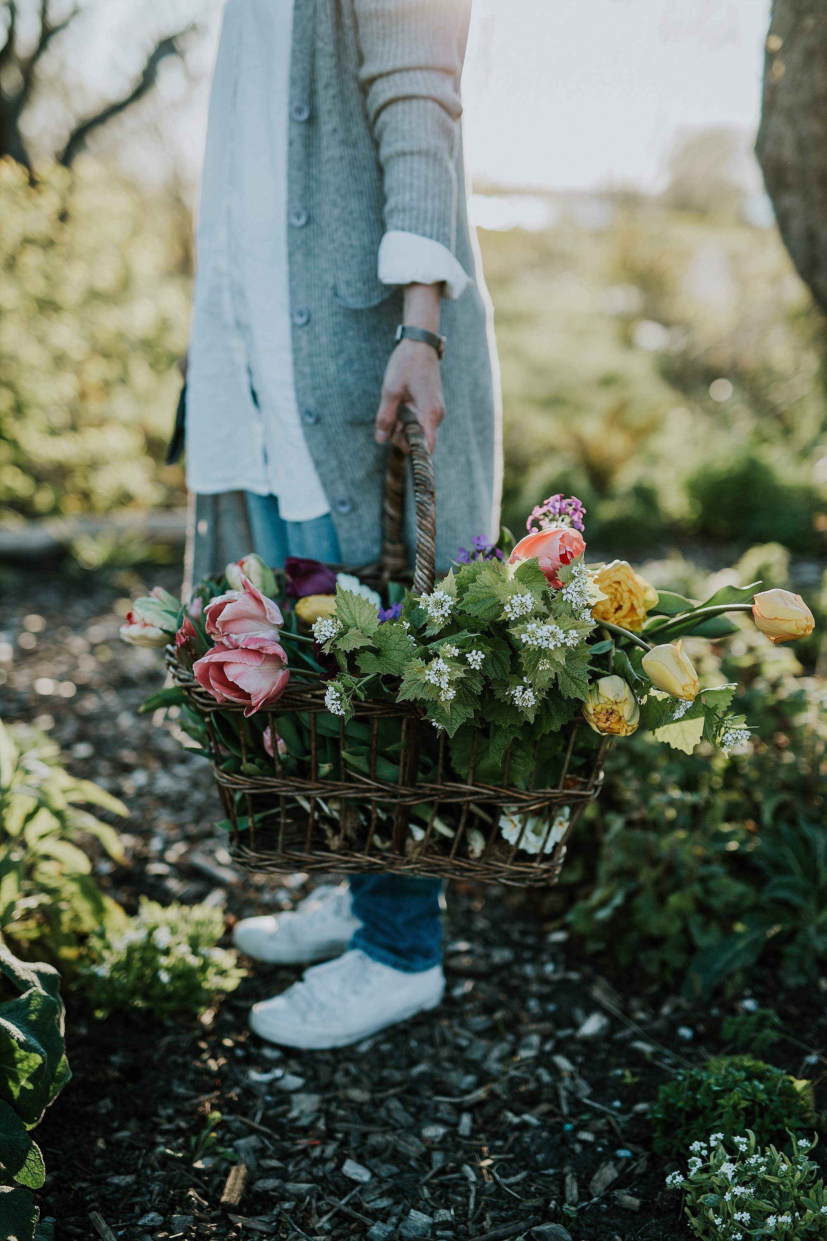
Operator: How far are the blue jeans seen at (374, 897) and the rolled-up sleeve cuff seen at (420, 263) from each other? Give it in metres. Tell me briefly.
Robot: About 0.770 m apart.
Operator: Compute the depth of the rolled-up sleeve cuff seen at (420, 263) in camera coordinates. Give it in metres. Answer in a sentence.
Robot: The camera is 1.185 m from the rolled-up sleeve cuff seen at (420, 263).
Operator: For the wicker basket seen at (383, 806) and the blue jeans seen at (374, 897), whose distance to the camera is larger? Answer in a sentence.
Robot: The farther one is the blue jeans.
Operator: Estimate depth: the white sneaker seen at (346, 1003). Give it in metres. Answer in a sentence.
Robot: The white sneaker seen at (346, 1003) sits about 1.418 m away.
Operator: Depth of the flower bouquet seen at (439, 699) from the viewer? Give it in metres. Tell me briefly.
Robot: Around 1.009 m.
